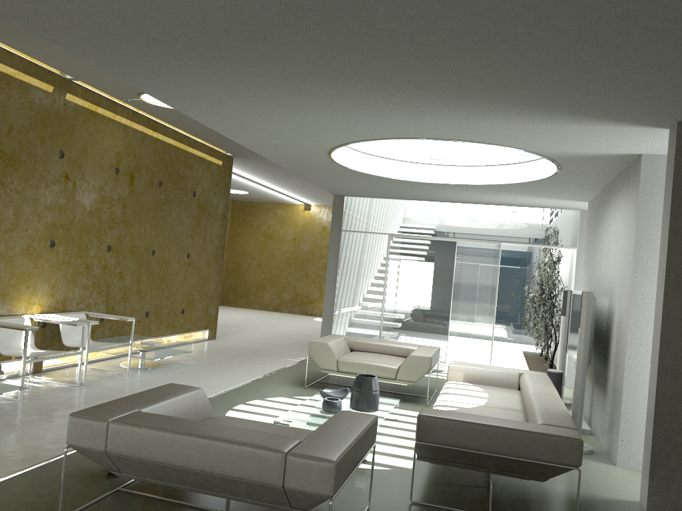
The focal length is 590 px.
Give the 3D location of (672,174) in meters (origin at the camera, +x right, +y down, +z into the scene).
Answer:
(2.31, -0.56, 4.12)

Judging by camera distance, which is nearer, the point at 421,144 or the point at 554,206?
the point at 421,144

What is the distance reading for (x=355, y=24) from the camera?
2.99 metres

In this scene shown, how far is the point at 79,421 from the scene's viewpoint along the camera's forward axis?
3.09 meters

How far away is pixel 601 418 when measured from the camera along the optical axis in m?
5.92

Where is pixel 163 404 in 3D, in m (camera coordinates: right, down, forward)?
(-1.06, 0.89, 3.53)

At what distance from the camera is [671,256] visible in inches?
160

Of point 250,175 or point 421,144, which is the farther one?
point 250,175

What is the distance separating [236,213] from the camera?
717 inches

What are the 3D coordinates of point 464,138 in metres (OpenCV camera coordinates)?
(1.08, -1.02, 5.17)

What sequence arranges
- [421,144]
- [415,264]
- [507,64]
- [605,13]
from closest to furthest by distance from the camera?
[605,13], [507,64], [421,144], [415,264]

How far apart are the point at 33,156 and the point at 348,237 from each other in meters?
5.02

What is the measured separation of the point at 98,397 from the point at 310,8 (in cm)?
446

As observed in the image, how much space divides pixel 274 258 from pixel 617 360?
13233mm

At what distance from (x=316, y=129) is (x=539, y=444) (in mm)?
3207

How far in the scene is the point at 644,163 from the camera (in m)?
5.10

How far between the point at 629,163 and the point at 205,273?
687 cm

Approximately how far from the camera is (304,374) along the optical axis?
315 inches

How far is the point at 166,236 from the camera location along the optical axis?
8806mm

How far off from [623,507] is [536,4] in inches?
134

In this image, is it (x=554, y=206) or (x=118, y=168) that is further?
(x=554, y=206)

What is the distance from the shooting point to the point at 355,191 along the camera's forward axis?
9.25 metres

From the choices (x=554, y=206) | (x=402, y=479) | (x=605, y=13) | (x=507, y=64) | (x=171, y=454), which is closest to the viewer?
(x=605, y=13)
